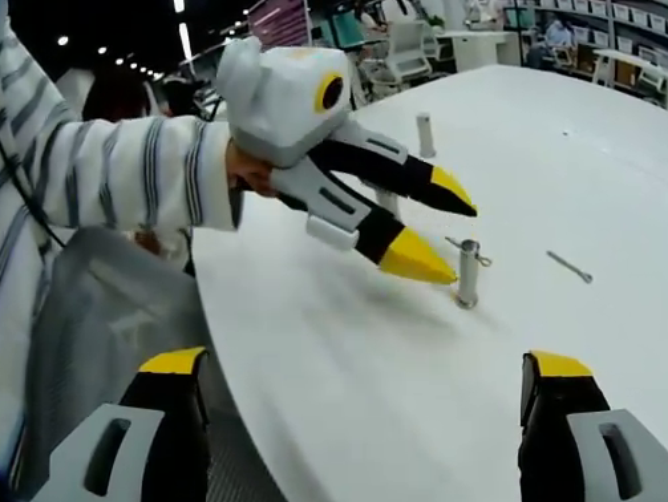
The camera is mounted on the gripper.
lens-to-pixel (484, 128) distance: 0.41 m
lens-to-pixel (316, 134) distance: 0.17 m
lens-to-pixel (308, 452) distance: 0.16 m
